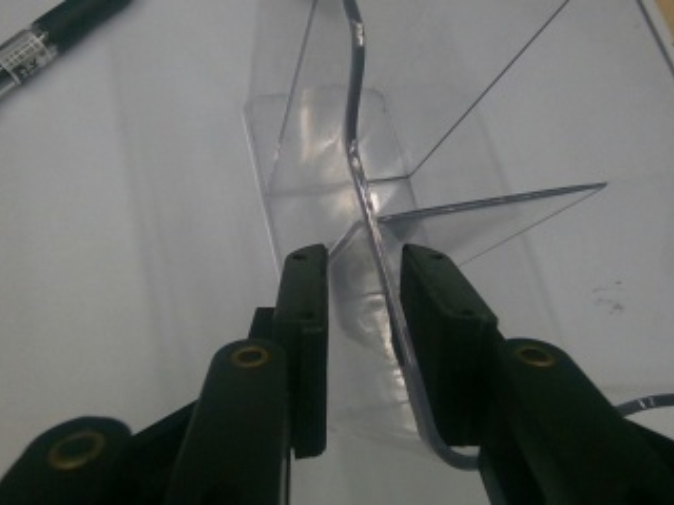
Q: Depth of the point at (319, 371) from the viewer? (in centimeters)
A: Close to 7.1 centimeters.
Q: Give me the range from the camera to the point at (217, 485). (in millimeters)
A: 45 millimeters, roughly.
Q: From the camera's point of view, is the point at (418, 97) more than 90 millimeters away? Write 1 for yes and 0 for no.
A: 1
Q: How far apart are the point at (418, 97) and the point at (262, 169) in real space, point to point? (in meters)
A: Best guess: 0.081 meters.
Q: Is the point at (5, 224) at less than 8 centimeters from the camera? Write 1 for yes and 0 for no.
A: 0
